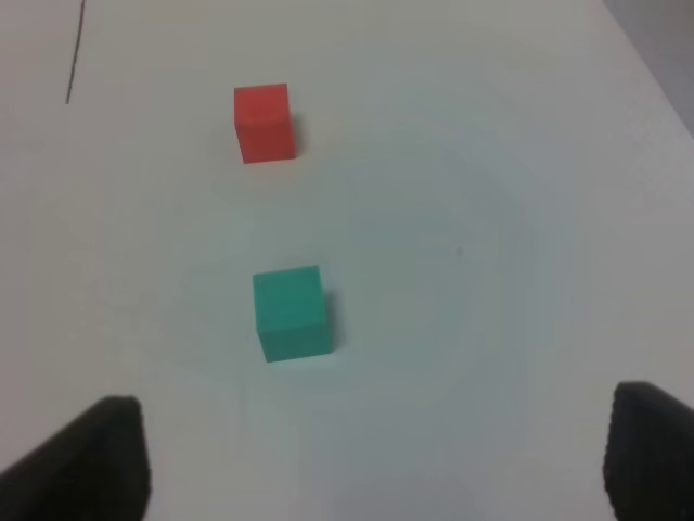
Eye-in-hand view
Q1. How wide do my fingers need to spread to hold the green cube at column 293, row 328?
[A] 1.2 centimetres
[B] 1.8 centimetres
[C] 4.0 centimetres
[D] 2.7 centimetres
A1. C

Q2. Would the red cube at column 261, row 107 go between two walls 6 centimetres apart?
[A] Yes
[B] No
A2. A

Q3. Could you figure out which of the red cube at column 261, row 107 and the green cube at column 293, row 328 is farther away?
[A] the red cube
[B] the green cube
A3. A

